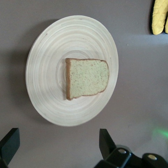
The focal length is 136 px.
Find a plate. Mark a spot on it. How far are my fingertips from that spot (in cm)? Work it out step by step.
Where the fingertips would meet: at (59, 136), depth ~ 16.4 cm
Plate: at (46, 80), depth ~ 34.9 cm
Ahead = object depth - fingertip depth = 34.9 - 16.4 = 18.5 cm
Right of the fingertips ~ -4.6 cm
Down from the fingertips ~ -7.5 cm
Total distance = sqrt(ahead**2 + right**2 + down**2) = sqrt(18.5**2 + (-4.6)**2 + (-7.5)**2) = 20.5 cm
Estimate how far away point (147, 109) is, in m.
0.699
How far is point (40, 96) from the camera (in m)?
0.341
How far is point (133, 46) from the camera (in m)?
0.528
